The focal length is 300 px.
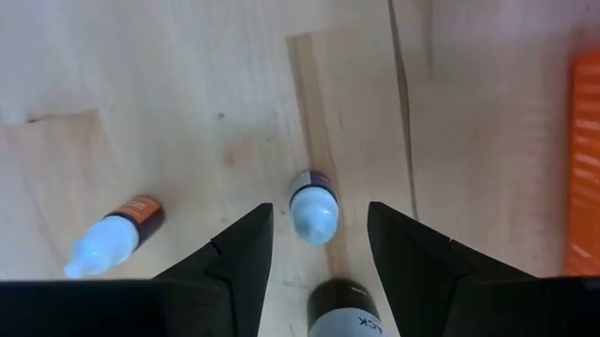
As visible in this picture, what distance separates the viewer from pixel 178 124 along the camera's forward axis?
5.33 inches

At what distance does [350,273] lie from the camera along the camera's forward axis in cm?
15.2

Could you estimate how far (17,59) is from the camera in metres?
0.130

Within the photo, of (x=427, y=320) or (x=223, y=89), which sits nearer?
(x=427, y=320)

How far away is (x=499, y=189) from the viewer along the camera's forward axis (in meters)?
0.140

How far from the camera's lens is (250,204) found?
5.67 inches

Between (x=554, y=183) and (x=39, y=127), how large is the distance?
237mm

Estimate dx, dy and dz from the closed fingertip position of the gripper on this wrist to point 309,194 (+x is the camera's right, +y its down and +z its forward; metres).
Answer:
(-0.006, -0.009, 0.001)

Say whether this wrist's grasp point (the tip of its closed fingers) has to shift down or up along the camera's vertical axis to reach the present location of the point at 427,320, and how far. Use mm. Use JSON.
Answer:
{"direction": "down", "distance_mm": 17}

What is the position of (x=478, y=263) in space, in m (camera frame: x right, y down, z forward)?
(0.039, 0.021, 0.065)

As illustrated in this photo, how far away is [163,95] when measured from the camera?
13.3 cm

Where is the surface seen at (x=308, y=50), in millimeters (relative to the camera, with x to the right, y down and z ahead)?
(5, -49, 127)

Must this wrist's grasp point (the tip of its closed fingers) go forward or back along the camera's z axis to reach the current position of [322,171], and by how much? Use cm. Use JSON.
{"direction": "forward", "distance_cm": 3.0}

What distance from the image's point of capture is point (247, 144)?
13.7 centimetres

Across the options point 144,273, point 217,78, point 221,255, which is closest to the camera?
point 221,255

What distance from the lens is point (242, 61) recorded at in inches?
5.07

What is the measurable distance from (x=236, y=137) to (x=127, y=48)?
0.059 m

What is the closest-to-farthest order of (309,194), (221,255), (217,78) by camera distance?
(221,255)
(309,194)
(217,78)

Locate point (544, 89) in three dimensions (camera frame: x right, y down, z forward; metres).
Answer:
(0.106, -0.034, 0.129)

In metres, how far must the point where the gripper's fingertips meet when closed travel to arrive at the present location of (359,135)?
0.045

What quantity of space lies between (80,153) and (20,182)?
0.113 ft

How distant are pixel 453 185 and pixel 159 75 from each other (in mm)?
140

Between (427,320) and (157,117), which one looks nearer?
(427,320)

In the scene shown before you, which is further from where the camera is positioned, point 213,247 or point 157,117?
point 157,117

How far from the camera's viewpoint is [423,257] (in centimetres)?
7.1

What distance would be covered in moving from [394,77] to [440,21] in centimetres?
2.8

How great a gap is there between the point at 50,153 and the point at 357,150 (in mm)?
142
